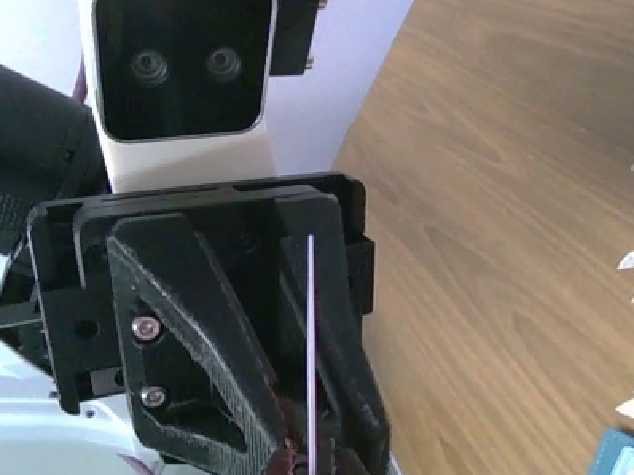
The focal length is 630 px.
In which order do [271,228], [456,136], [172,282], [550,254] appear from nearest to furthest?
[172,282]
[271,228]
[550,254]
[456,136]

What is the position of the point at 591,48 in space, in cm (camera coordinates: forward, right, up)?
(38.0, 16.5, 11.3)

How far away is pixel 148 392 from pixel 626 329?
0.240 metres

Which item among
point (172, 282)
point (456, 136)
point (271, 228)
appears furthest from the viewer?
point (456, 136)

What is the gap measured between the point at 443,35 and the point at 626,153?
0.819ft

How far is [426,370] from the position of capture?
0.422m

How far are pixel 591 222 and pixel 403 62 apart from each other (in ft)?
0.994

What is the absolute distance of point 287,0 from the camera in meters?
0.157

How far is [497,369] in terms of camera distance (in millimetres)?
365

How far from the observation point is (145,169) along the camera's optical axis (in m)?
0.177

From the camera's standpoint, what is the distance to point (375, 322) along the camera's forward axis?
1.624 ft

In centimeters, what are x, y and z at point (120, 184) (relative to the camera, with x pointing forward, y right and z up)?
(17.9, -5.6, 1.5)

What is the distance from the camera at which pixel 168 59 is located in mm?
155

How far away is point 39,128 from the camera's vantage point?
219 millimetres

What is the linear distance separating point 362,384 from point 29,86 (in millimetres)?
171

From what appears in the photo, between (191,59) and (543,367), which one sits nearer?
(191,59)

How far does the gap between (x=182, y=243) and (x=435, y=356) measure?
0.988ft

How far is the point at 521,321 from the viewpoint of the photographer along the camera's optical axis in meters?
0.361

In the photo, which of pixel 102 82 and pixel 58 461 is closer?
pixel 102 82

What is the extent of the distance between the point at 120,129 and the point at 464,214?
0.315 m

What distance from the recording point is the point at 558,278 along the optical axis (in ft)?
1.138

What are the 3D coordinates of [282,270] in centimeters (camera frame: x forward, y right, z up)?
(15.7, -0.9, -0.8)
